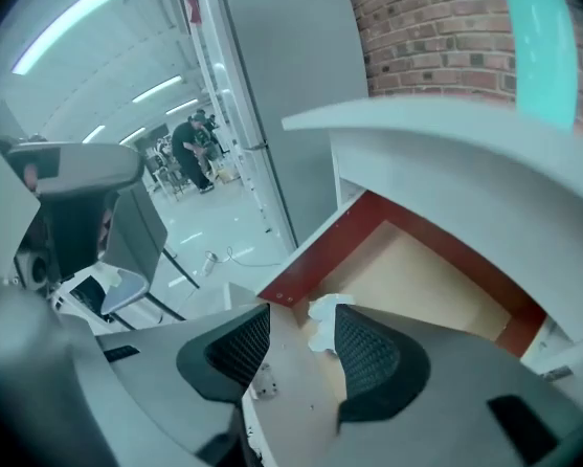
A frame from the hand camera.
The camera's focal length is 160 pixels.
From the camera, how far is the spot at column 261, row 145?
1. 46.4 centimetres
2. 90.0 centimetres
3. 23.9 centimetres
1. 46.4 centimetres
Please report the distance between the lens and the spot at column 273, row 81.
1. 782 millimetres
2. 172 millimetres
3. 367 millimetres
3. 367 millimetres
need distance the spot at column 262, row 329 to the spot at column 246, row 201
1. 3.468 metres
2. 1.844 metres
2. 1.844 metres
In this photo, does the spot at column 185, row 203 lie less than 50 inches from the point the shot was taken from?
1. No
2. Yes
1. No
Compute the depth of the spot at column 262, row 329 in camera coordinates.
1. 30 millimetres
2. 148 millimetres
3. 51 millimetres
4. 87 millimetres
4. 87 millimetres
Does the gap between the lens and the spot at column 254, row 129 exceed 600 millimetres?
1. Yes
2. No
2. No
